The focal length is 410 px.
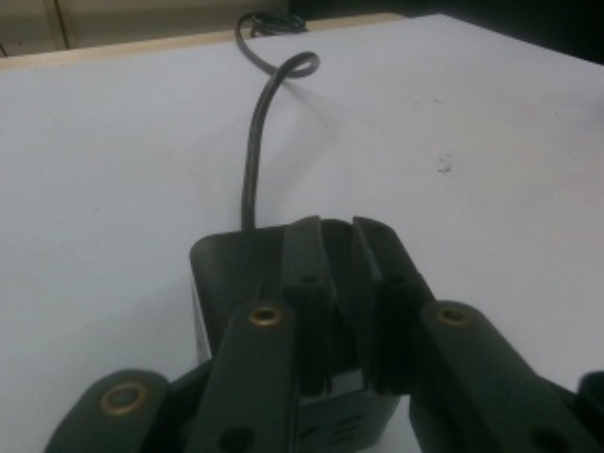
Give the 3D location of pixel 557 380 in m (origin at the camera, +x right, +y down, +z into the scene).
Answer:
(0.112, 0.067, 0.179)

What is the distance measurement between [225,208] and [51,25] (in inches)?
54.60

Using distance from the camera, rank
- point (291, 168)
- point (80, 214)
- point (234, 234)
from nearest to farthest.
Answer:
point (234, 234) → point (80, 214) → point (291, 168)

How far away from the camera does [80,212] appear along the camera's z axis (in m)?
0.23

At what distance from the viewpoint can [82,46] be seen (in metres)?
1.34

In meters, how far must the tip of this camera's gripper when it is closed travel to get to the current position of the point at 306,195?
0.15

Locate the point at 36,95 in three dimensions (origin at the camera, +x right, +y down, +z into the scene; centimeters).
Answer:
(-21.5, -10.6, 32.6)

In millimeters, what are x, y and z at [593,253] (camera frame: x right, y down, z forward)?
(177, 17, 249)

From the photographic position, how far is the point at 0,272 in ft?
0.63

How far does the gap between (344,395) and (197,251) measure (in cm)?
5.9

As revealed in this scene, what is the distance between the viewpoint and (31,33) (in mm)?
1219

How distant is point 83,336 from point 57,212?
0.09m

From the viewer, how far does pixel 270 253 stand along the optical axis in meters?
0.12

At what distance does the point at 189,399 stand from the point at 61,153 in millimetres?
259

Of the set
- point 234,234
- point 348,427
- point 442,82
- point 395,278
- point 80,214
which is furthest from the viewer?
point 442,82

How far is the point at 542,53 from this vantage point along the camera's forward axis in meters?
0.58

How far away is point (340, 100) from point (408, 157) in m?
0.10

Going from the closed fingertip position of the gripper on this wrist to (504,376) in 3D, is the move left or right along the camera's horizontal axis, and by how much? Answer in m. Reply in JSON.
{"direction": "right", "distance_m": 0.020}

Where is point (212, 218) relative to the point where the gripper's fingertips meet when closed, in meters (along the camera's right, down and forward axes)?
(-0.060, -0.012, 0.122)

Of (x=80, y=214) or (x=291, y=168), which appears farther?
(x=291, y=168)

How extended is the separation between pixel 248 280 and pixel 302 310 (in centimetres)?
3.3

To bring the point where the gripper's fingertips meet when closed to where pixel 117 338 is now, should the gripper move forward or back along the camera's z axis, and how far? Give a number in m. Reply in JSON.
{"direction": "forward", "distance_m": 0.058}

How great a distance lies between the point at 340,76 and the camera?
427 mm

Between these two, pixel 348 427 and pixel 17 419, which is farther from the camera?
pixel 17 419

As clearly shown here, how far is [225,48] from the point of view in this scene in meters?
0.45

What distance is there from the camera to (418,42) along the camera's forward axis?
564 millimetres

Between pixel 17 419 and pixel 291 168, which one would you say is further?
pixel 291 168
